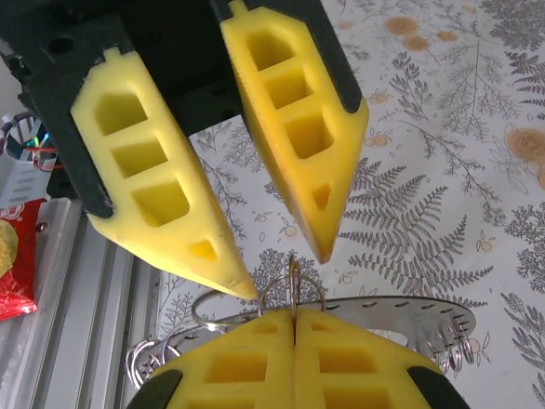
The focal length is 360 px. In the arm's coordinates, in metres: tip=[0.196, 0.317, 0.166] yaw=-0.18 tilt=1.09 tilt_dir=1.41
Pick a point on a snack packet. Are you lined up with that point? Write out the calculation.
Snack packet: at (12, 224)
Going straight down, the gripper lands at: (307, 405)
Error right in the image ~ -0.220 m
Error up in the image ~ 0.122 m
Image right, in the arm's axes = (cos(yaw), sin(yaw)) = (cos(-0.18), sin(-0.18)) = (0.984, -0.179)
Image up, in the arm's axes = (-sin(yaw), cos(yaw)) = (0.179, 0.984)
Move = error right * image right + error up * image up = -0.220 * (0.984, -0.179) + 0.122 * (0.179, 0.984) = (-0.195, 0.159) m
Goal = tip + move = (0.196, 0.317) + (-0.195, 0.159) = (0.001, 0.476) m
Length of the move = sqrt((-0.195)**2 + 0.159**2) = 0.252 m
Lined up (within 0.02 m)? 0.252 >= 0.02, so no
